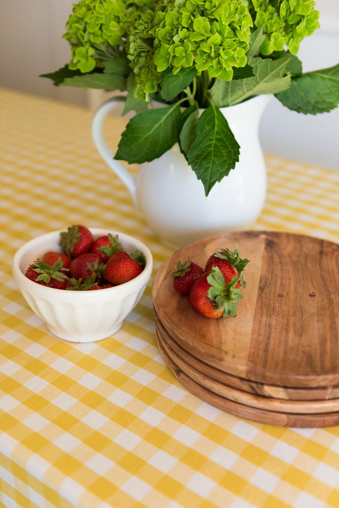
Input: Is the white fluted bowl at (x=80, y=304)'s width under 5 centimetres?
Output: No.
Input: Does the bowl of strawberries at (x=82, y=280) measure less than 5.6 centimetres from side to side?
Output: No.
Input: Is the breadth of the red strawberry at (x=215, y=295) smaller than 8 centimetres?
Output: Yes.
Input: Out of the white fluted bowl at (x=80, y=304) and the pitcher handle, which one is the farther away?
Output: The pitcher handle is more distant.
